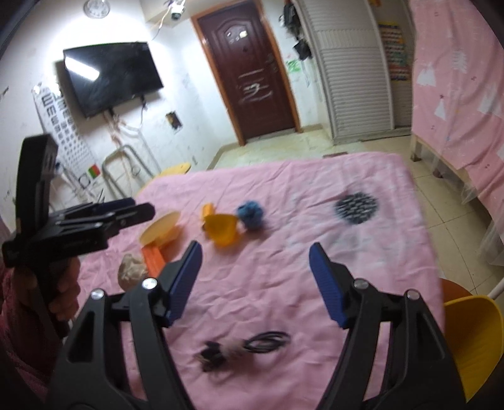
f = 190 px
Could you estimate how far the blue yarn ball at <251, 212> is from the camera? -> About 22.1 cm from the camera.
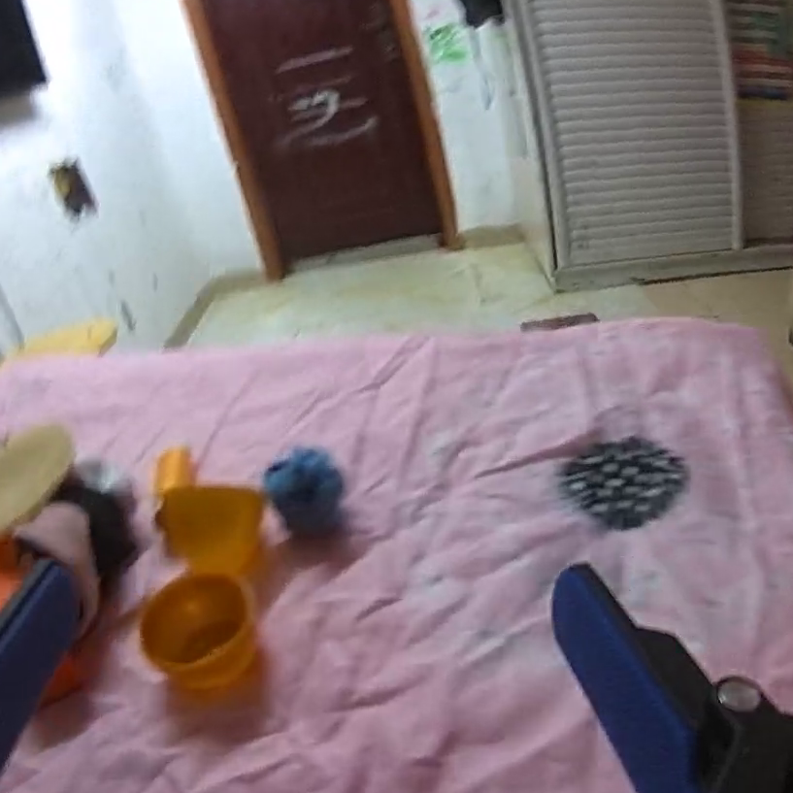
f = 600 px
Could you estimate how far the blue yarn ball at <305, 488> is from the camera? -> About 22.5 cm from the camera.
